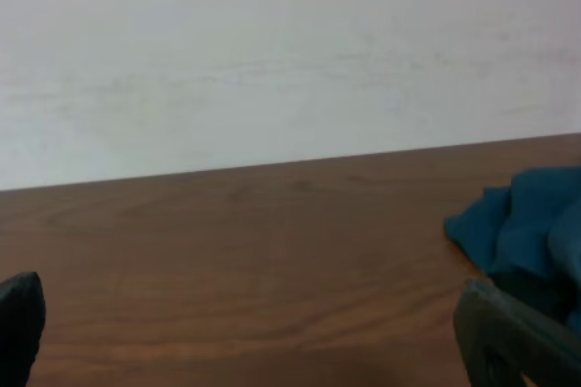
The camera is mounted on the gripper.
Tell me the along-axis distance from the gripper's tips to the teal cloth @ <573, 223>. 18.6cm
Is the gripper currently to the right of the teal cloth @ <573, 223>, so that it must move left? no
